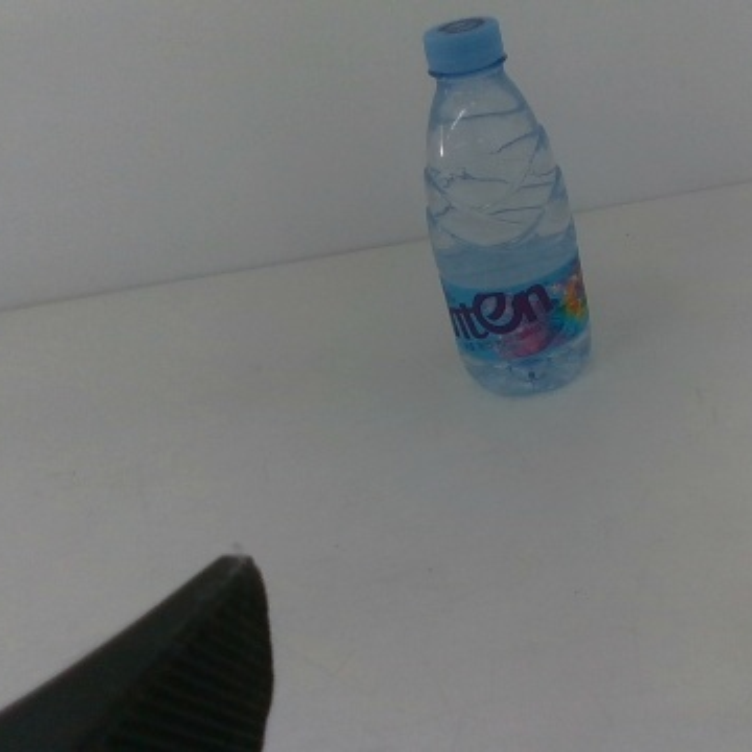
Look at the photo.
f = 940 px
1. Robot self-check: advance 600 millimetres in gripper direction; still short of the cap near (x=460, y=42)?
nope
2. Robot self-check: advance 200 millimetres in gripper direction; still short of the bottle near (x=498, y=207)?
yep
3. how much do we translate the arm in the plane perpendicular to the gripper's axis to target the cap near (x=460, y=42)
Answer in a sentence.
The move is 26 millimetres to the left and 64 millimetres up.
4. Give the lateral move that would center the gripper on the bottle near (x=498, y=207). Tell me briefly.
It comes to 11 millimetres to the left.
